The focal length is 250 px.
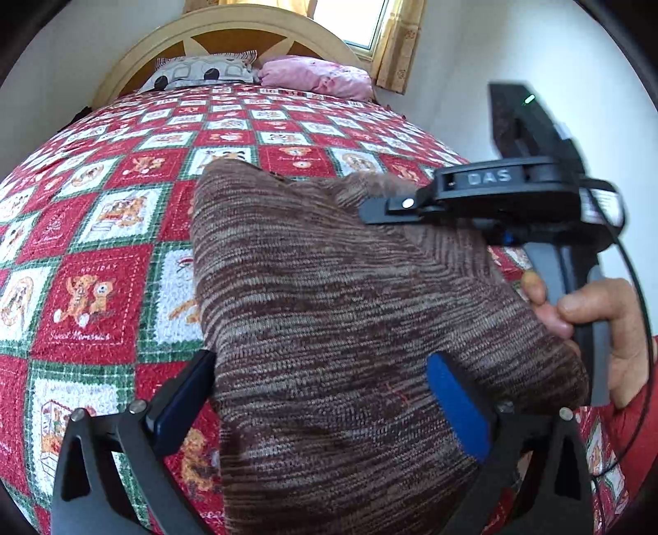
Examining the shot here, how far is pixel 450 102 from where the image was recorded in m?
1.406

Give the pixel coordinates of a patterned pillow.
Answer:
[197, 74]

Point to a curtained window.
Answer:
(370, 29)

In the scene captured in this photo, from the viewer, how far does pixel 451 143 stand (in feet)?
5.076

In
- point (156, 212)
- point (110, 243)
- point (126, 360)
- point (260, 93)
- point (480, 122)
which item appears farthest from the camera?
point (480, 122)

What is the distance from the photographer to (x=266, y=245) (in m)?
0.124

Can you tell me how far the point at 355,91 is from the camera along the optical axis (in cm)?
98.3

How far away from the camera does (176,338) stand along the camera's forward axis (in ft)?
0.392

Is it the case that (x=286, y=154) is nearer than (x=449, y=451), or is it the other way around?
(x=449, y=451)

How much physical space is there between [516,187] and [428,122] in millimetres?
2146

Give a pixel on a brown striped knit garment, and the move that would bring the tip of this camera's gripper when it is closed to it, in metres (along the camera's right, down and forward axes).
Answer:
(337, 312), offset (0.008, -0.021, -0.018)

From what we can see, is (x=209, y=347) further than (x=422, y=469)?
Yes

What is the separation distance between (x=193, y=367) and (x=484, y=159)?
6.326 feet

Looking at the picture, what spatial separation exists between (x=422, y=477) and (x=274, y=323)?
0.304 ft

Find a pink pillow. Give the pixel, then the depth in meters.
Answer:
(316, 76), 0.915 meters

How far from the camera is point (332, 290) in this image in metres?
0.119

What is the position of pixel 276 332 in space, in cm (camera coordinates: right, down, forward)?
(-1.8, 2.1, 9.9)

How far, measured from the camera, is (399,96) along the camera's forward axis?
1.412 m

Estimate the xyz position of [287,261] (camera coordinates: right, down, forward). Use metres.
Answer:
(-0.016, -0.010, 0.122)

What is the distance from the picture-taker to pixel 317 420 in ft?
0.280

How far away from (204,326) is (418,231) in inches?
5.48

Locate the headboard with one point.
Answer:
(230, 29)
